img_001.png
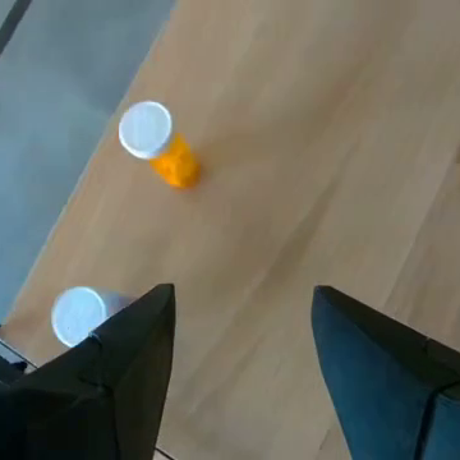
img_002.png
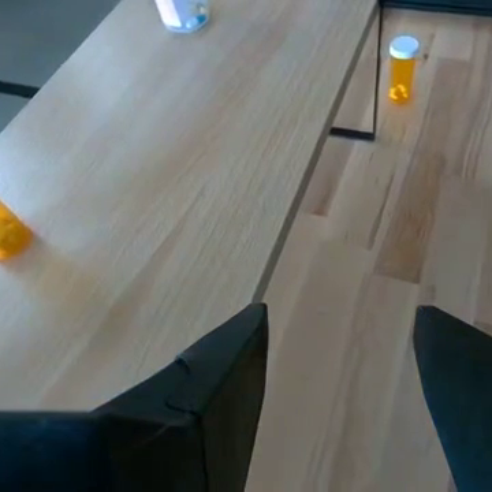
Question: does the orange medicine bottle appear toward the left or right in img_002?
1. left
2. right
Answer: 2

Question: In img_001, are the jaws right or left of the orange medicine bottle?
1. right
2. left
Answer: 1

